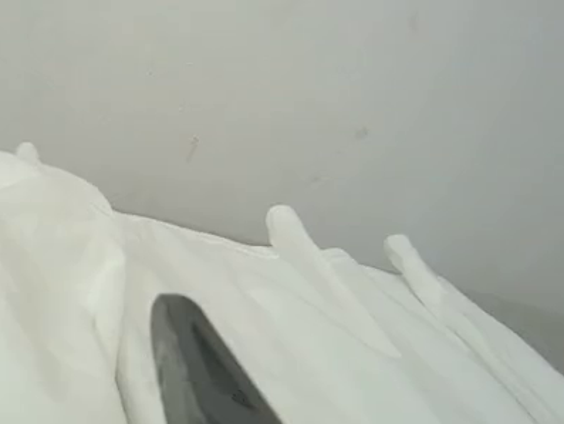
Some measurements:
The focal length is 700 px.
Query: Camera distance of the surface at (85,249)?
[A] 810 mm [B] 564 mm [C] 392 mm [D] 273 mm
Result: D
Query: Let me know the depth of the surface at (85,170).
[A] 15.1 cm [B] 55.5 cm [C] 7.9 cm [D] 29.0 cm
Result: B
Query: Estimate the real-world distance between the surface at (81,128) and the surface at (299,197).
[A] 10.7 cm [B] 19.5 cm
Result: B
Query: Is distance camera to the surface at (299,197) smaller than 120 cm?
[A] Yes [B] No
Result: A
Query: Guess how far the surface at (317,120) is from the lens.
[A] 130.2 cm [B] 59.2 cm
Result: B
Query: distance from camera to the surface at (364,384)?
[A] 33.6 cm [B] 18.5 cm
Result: A
